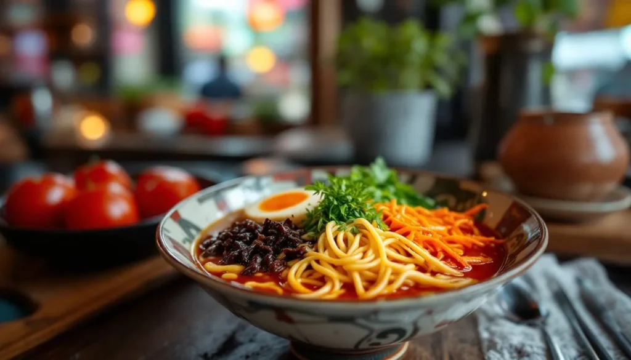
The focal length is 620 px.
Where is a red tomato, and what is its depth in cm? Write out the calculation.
Location: (102, 208)
Opposite edges: (66, 214), (135, 203)
Size in the image = sqrt((135 - 66)^2 + (214 - 203)^2) = 70 px
Physical size: about 4.8 cm
Distance = focal length * physical size / size in the image = 620 * 4.8 / 70 = 42.5 cm
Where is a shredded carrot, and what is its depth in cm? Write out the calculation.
Location: (440, 231)
Opposite edges: (374, 205), (500, 241)
Size in the image = sqrt((500 - 374)^2 + (241 - 205)^2) = 131 px
Physical size: about 7.8 cm
Distance = focal length * physical size / size in the image = 620 * 7.8 / 131 = 36.9 cm
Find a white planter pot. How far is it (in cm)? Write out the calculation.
Location: (391, 126)
Opposite edges: (342, 121), (432, 131)
Size in the image = sqrt((432 - 342)^2 + (131 - 121)^2) = 91 px
Physical size: about 10.5 cm
Distance = focal length * physical size / size in the image = 620 * 10.5 / 91 = 71.5 cm
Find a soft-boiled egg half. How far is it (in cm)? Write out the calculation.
Location: (284, 206)
Opposite edges: (245, 214), (319, 199)
Size in the image = sqrt((319 - 245)^2 + (214 - 199)^2) = 76 px
Physical size: about 4.9 cm
Distance = focal length * physical size / size in the image = 620 * 4.9 / 76 = 40.0 cm
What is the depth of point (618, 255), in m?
0.46
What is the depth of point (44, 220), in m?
0.43
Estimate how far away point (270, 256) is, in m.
0.34
